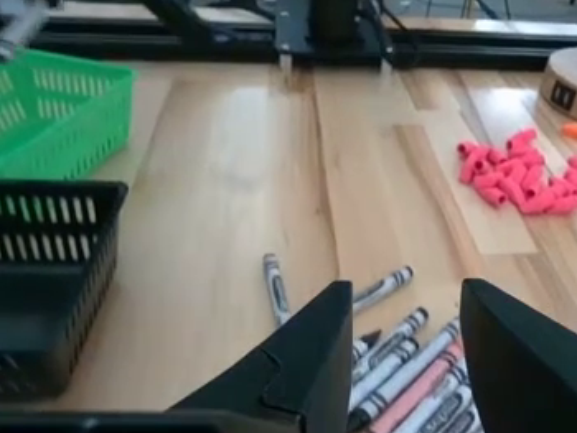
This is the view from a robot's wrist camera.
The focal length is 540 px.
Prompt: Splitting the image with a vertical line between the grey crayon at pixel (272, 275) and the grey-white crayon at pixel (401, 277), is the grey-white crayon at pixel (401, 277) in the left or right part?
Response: right

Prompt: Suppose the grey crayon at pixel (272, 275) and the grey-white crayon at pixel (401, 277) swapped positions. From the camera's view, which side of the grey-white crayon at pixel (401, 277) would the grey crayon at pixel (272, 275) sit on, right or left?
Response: right

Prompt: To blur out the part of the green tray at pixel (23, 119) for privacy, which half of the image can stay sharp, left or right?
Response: right

